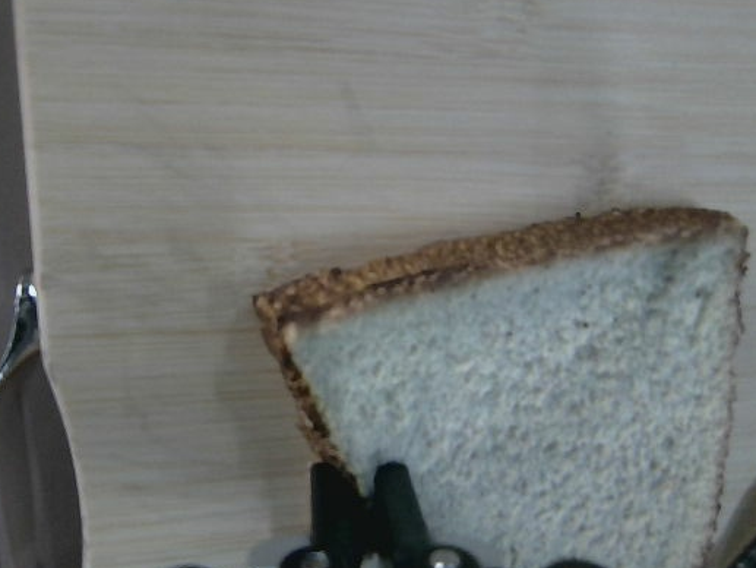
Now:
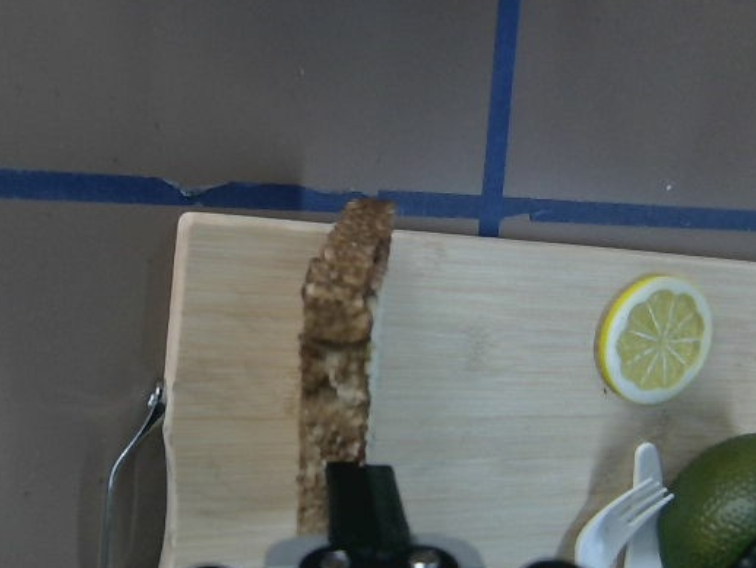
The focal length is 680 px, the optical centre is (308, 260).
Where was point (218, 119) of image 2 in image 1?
out of view
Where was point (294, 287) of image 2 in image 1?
[246, 88]
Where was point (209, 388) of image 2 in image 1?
[109, 282]
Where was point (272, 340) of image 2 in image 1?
[216, 190]
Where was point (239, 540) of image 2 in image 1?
[195, 528]
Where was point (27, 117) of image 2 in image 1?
out of view
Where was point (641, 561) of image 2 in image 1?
out of view
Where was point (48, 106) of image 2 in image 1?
out of view
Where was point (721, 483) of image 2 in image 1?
out of view
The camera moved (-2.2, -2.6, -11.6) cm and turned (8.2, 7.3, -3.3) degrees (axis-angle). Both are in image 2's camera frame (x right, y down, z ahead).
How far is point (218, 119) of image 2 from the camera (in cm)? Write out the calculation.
Same point in image 1: out of view, so can't triangulate
Depth by eye ≈ 24.5 cm
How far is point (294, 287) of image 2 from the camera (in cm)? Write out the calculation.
Same point in image 1: (246, 88)
Lens distortion: small
Without the rotation = (246, 88) rotated by (-8.2, -7.3, 3.3) degrees = (167, 181)
Parallax in x = 167 - 294 = -127 px
Pixels from centre = 167 - 308 = -141 px
Depth = (focal length · move right - pixels from centre · move ahead) / parallax = (680 · (-2.2) - (-141) · (-11.6)) / (-127) = (-1496 - 1635.6) / (-127) = -3131.6 / (-127) = 24.7 cm
